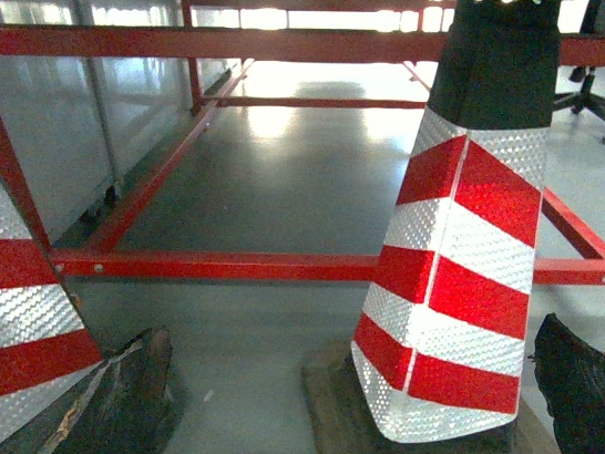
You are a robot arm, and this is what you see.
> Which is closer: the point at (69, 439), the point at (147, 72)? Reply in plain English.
Of the point at (69, 439) and the point at (147, 72), the camera is closer to the point at (69, 439).
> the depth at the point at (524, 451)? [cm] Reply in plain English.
As far as I can tell, the point at (524, 451) is 65.6 centimetres from the camera.
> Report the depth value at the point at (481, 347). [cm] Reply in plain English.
The depth at the point at (481, 347) is 55.7 centimetres.
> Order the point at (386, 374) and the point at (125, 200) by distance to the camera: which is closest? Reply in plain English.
Of the point at (386, 374) and the point at (125, 200), the camera is closer to the point at (386, 374).
